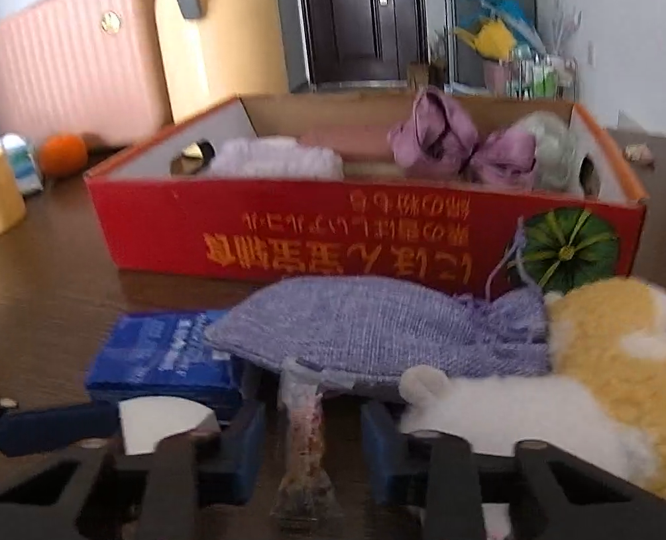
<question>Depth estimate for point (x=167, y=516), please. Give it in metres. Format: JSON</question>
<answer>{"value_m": 0.067}</answer>
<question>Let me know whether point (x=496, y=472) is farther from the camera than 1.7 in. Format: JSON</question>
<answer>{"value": true}</answer>
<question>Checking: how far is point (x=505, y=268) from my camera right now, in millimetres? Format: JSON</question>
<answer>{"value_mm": 231}</answer>
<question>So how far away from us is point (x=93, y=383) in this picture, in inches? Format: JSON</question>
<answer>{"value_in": 7.6}</answer>
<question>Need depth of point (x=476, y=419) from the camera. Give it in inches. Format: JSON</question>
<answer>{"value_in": 5.5}</answer>
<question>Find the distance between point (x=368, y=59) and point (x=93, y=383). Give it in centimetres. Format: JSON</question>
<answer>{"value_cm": 480.7}</answer>
